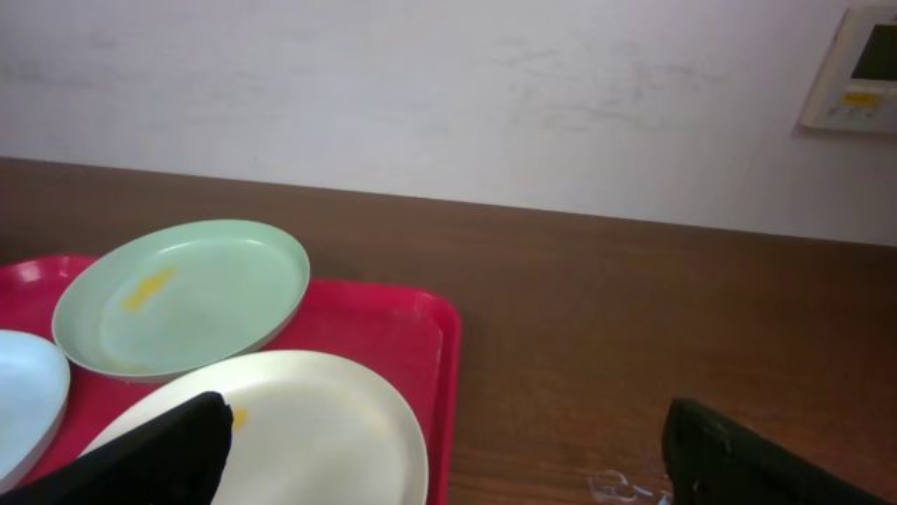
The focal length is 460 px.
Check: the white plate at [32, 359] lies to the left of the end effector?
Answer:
Yes.
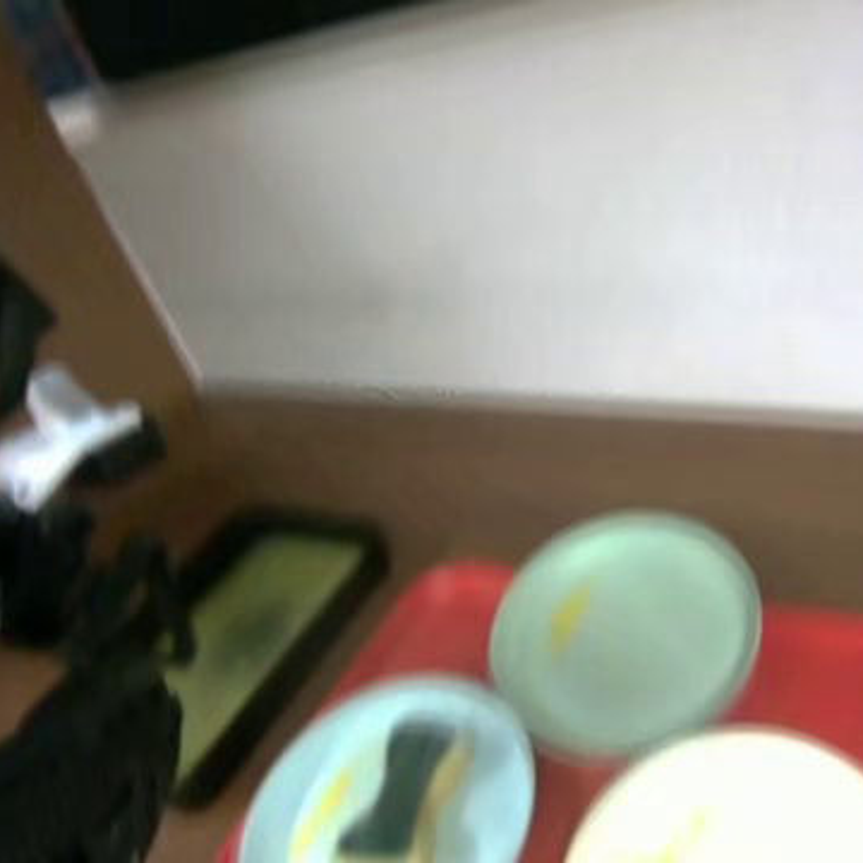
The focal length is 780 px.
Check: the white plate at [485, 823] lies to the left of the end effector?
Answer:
Yes.
